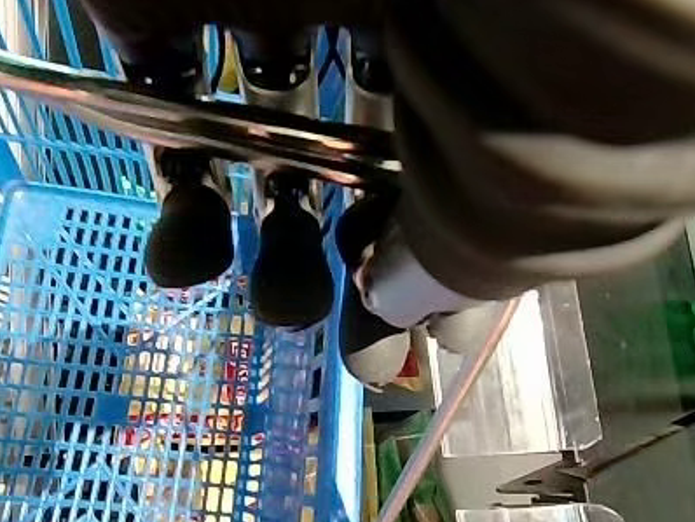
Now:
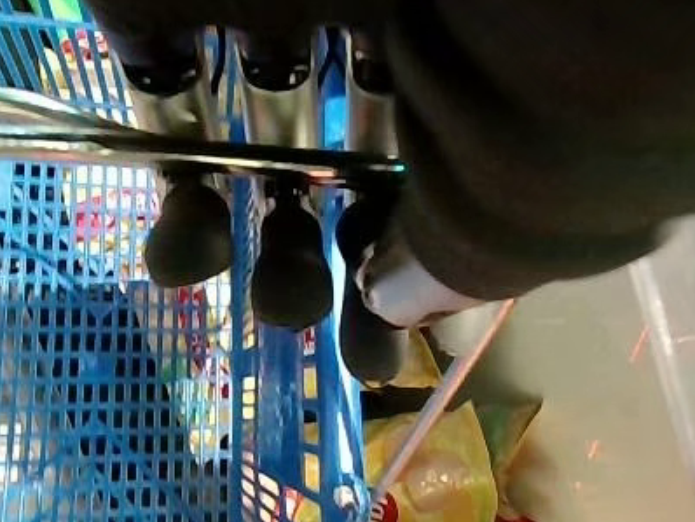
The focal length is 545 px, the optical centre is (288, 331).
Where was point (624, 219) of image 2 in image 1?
on the gripper
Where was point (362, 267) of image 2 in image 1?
on the gripper
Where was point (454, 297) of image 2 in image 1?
on the gripper
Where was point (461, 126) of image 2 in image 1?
on the gripper
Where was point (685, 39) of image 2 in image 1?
on the gripper
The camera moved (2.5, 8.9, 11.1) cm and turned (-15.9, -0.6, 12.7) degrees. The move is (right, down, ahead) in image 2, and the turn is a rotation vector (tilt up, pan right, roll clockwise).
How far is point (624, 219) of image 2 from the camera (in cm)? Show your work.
Match in image 1: it moves with the camera, so can't triangulate
Estimated depth ≈ 6.2 cm
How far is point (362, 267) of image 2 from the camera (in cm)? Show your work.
Match in image 1: it moves with the camera, so can't triangulate
Estimated depth ≈ 11.2 cm
